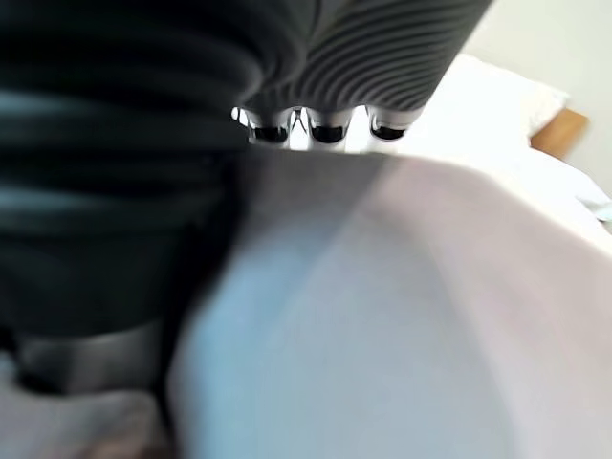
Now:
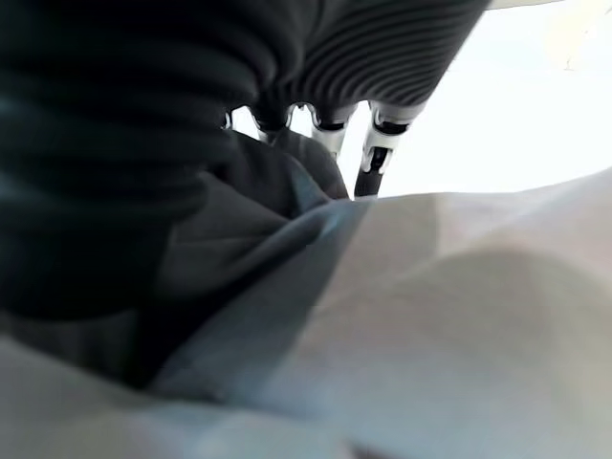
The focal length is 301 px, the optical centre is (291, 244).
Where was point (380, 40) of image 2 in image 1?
on the gripper
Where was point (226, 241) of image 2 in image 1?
moved
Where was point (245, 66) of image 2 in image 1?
on the gripper
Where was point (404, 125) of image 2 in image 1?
on the gripper
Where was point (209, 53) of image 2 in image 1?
on the gripper
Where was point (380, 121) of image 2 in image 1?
on the gripper
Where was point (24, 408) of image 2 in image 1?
out of view
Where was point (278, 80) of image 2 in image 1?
on the gripper
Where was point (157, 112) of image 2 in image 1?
on the gripper
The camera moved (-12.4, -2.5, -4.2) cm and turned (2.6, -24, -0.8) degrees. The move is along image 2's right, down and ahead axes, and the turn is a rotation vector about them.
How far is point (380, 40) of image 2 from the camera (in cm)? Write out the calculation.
Same point in image 1: it moves with the camera, so can't triangulate
Depth by eye ≈ 7.7 cm
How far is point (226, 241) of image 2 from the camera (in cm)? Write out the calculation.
Same point in image 1: it moved, so can't triangulate
Depth by eye ≈ 7.9 cm
